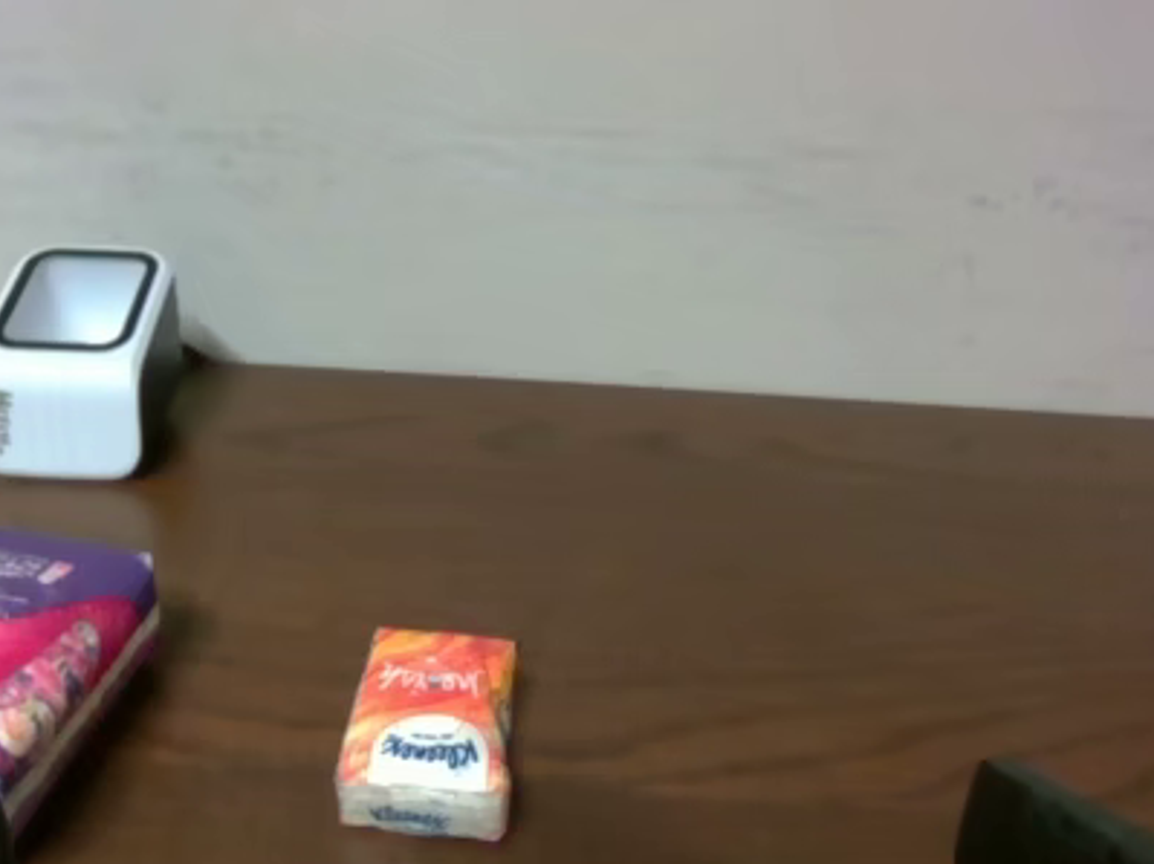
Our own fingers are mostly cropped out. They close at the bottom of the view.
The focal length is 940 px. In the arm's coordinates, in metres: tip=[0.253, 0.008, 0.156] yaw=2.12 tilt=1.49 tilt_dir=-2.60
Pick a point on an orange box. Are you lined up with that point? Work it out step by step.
Orange box: pixel (423, 767)
Spot straight below the gripper: below the image
Offset right in the image ~ -0.011 m
Offset up in the image ~ 0.147 m
Image right, in the arm's axes = (cos(yaw), sin(yaw)) = (cos(2.12), sin(2.12)) = (-0.522, 0.853)
Image up, in the arm's axes = (-sin(yaw), cos(yaw)) = (-0.853, -0.522)
Move = offset right * image right + offset up * image up = -0.011 * (-0.522, 0.853) + 0.147 * (-0.853, -0.522) = (-0.120, -0.086) m
Goal = tip + move = (0.253, 0.008) + (-0.120, -0.086) = (0.133, -0.078) m
Distance to move = sqrt((-0.120)**2 + (-0.086)**2) = 0.148 m
Lined up (within 0.02 m)? 0.148 >= 0.02, so no
